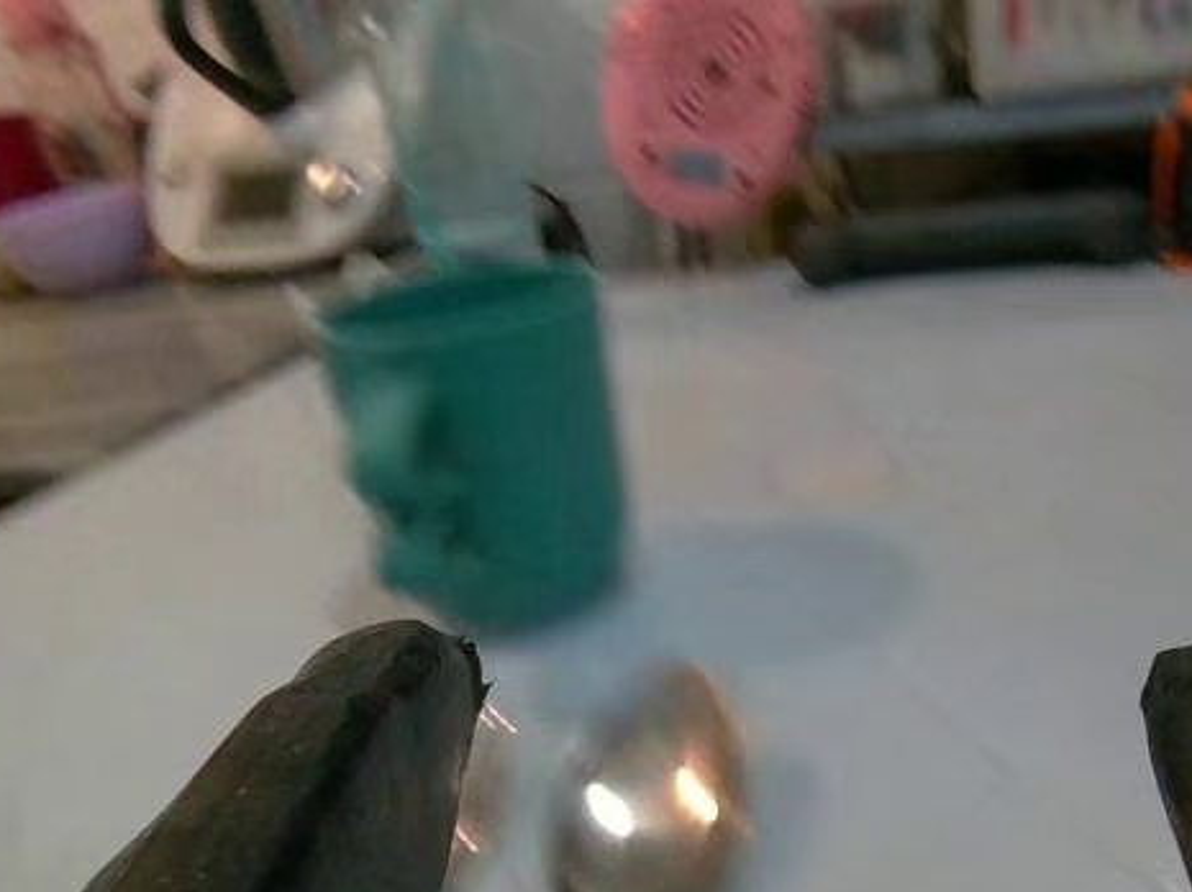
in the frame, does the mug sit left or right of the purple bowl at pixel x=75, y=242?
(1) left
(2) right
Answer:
2
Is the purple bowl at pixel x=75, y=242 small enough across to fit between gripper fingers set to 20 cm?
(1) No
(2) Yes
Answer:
2
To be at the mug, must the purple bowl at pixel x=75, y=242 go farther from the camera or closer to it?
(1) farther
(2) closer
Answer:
2
